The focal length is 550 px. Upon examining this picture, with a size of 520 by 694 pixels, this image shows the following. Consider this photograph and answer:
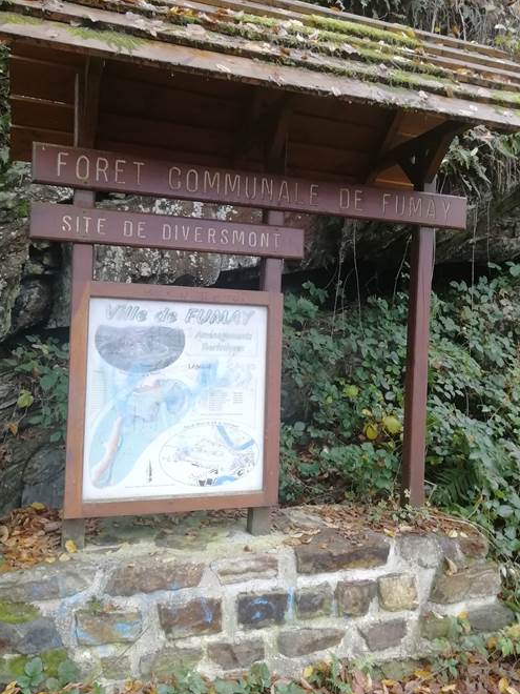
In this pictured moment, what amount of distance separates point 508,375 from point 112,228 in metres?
4.03

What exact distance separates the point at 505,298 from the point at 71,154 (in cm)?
491

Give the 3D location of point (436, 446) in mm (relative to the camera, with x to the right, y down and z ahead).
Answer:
(1361, 765, 4288)

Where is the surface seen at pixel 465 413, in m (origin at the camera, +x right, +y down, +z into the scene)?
(1.80, 0.58, 4.85)

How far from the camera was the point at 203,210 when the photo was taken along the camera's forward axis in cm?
512

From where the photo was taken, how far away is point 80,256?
2.69 meters

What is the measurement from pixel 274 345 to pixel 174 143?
1.59 meters

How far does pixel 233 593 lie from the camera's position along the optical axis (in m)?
2.78

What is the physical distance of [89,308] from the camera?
2698 millimetres

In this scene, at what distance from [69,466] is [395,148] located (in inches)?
108

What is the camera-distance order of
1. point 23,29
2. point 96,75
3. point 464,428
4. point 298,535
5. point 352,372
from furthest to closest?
point 352,372
point 464,428
point 298,535
point 96,75
point 23,29

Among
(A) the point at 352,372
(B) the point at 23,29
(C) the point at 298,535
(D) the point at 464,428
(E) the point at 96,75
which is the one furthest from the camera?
(A) the point at 352,372

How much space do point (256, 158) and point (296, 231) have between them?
2.66 feet

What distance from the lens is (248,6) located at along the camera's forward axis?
3.08 metres

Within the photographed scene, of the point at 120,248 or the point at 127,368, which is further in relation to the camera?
the point at 120,248

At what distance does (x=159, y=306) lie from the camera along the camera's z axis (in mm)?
2833

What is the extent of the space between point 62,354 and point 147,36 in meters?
2.95

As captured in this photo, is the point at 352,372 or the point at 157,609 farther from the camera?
the point at 352,372

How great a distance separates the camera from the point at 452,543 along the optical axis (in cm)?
322

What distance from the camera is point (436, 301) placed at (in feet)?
18.9

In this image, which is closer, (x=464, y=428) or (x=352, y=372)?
(x=464, y=428)

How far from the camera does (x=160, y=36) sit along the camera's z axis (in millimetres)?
2334

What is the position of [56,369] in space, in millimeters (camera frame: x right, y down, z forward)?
(-1640, 181, 4405)
